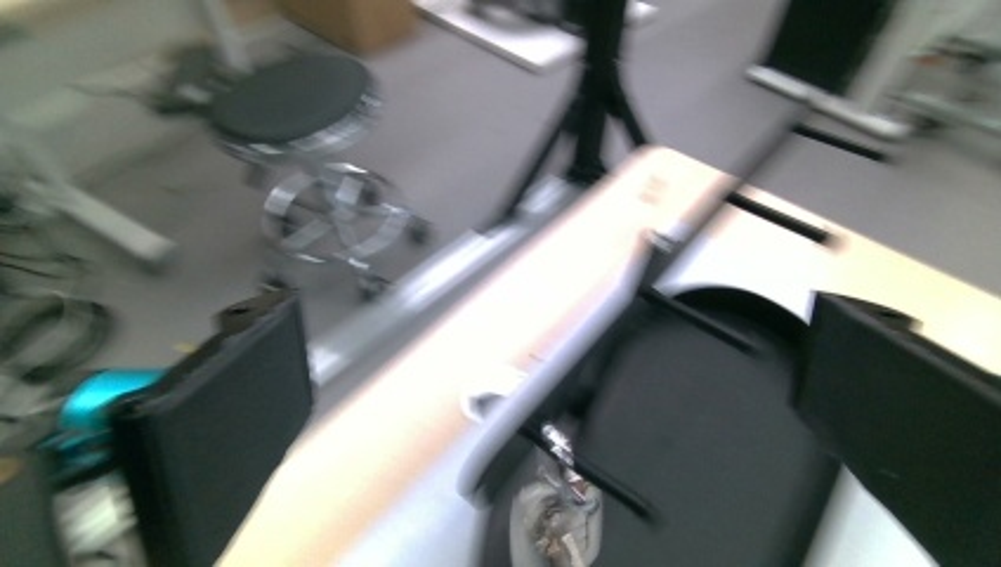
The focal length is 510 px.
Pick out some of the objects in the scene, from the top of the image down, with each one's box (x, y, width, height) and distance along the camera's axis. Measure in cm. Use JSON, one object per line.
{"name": "black metal stand", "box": [496, 0, 151, 224], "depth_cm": 123.9}
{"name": "black round stool", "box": [208, 54, 222, 244], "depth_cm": 90.6}
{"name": "black cable", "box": [0, 293, 113, 90], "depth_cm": 114.6}
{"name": "black cable", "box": [519, 423, 144, 104], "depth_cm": 13.5}

